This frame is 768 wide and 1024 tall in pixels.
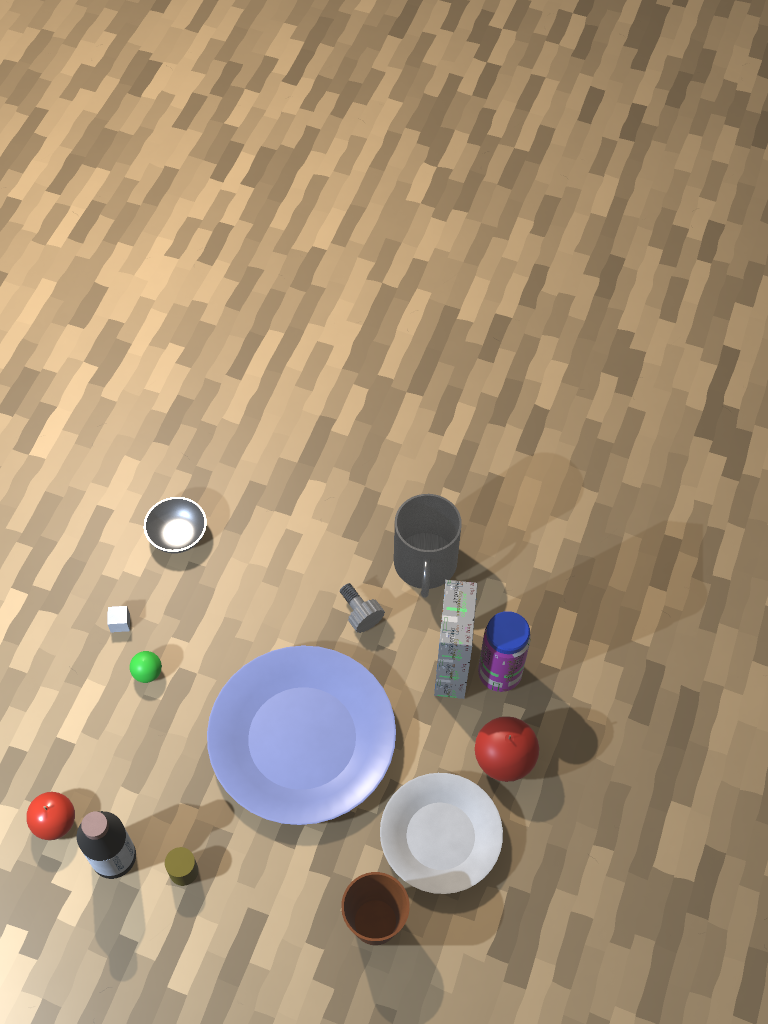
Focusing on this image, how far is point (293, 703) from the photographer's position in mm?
1826

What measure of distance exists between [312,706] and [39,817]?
14.82 inches

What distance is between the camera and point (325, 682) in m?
1.837

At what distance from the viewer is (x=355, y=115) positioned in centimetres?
237.1

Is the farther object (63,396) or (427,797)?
(63,396)

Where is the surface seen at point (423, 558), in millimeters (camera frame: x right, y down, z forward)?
(53, 63, 1838)

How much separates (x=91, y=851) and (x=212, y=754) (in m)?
0.212

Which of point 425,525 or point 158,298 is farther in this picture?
point 158,298

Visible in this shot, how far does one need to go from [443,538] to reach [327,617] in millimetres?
205

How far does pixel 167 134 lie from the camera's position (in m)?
2.346

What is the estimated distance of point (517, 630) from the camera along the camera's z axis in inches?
68.27

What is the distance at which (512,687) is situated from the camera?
1.831 metres

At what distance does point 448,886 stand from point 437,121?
1.326 meters

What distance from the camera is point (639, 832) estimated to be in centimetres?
174.6

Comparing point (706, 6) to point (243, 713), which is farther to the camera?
point (706, 6)

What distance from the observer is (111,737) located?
5.921ft

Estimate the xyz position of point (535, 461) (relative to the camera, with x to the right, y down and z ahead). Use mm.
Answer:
(225, -75, 2022)
